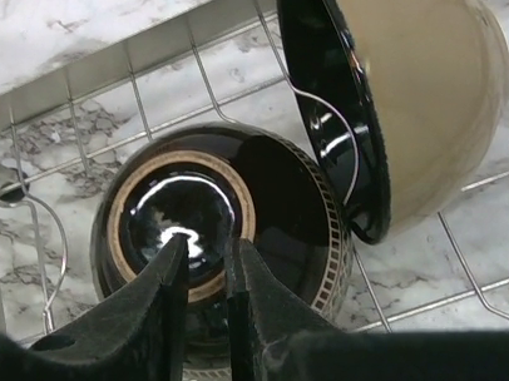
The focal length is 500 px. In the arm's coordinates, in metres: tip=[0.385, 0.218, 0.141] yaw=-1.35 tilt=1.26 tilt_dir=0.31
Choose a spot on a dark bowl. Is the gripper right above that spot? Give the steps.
Dark bowl: pixel (215, 183)
Going straight down, the gripper lands at: (218, 255)
Gap right in the picture ≈ -0.001 m
Gap up in the picture ≈ 0.025 m
Picture right, in the arm's axes = (cos(yaw), sin(yaw)) = (cos(-1.35), sin(-1.35)) = (0.219, -0.976)
Picture up, in the arm's axes = (-sin(yaw), cos(yaw)) = (0.976, 0.219)
Move = gap right × picture right + gap up × picture up = -0.001 × (0.219, -0.976) + 0.025 × (0.976, 0.219) = (0.024, 0.006) m
Target = tip + move = (0.385, 0.218) + (0.024, 0.006) = (0.409, 0.224) m
Distance to move = √(0.024² + 0.006²) = 0.025 m
Lined up (within 0.02 m)? 0.025 ≥ 0.02, so no
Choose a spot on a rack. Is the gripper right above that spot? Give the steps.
Rack: pixel (49, 138)
Going straight down, the gripper lands at: (218, 255)
Gap right in the picture ≈ -0.149 m
Gap up in the picture ≈ 0.113 m
Picture right, in the arm's axes = (cos(yaw), sin(yaw)) = (cos(-1.35), sin(-1.35)) = (0.219, -0.976)
Picture up, in the arm's axes = (-sin(yaw), cos(yaw)) = (0.976, 0.219)
Move = gap right × picture right + gap up × picture up = -0.149 × (0.219, -0.976) + 0.113 × (0.976, 0.219) = (0.078, 0.170) m
Target = tip + move = (0.385, 0.218) + (0.078, 0.170) = (0.463, 0.388) m
Distance to move = √(0.078² + 0.170²) = 0.187 m
Lined up (within 0.02 m)? 0.187 ≥ 0.02, so no
